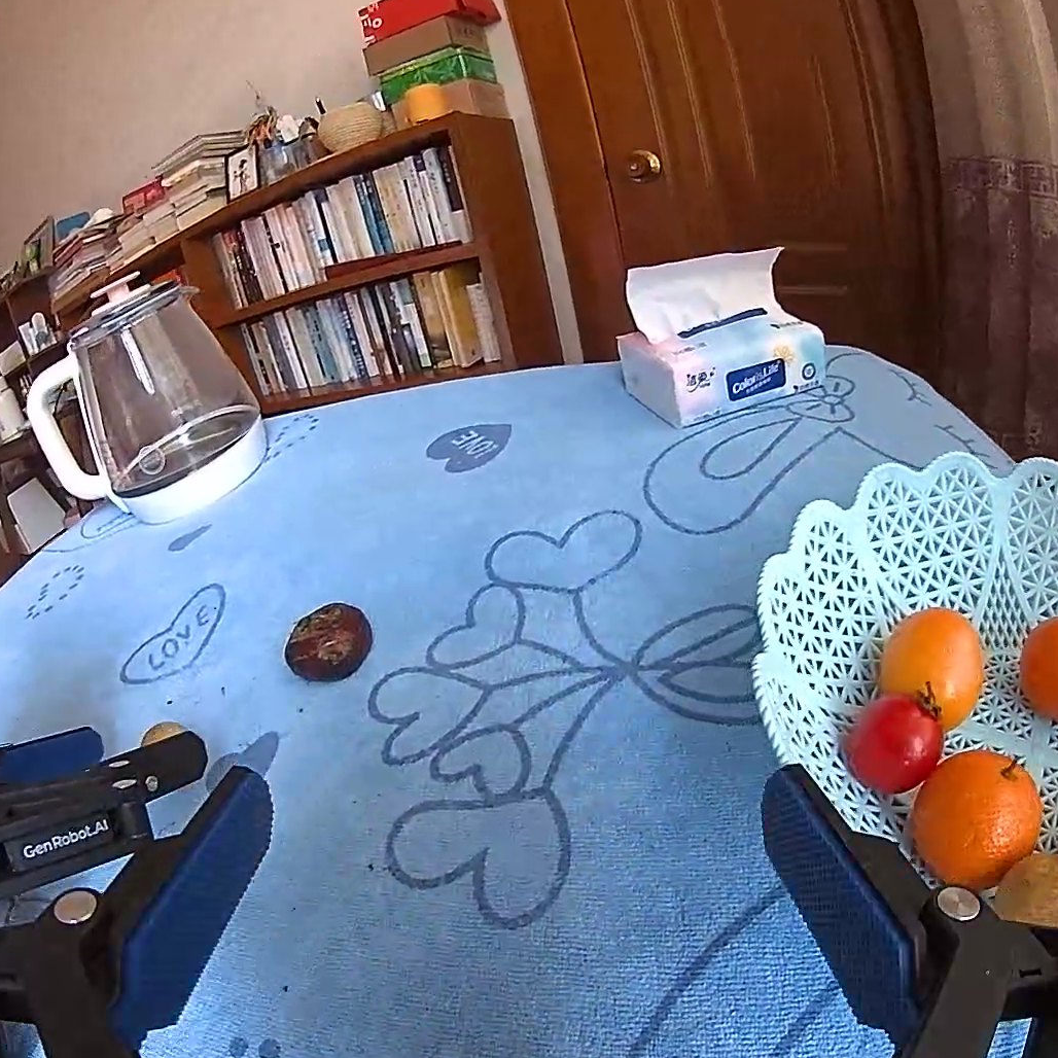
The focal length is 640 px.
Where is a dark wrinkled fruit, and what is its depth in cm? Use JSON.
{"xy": [331, 641], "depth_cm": 26.5}
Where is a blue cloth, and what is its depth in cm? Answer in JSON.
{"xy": [515, 994], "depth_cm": 14.8}
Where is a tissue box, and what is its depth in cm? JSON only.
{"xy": [754, 358], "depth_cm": 37.7}
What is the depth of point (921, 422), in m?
0.335
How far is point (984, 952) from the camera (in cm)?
5.3
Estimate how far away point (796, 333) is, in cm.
37.5
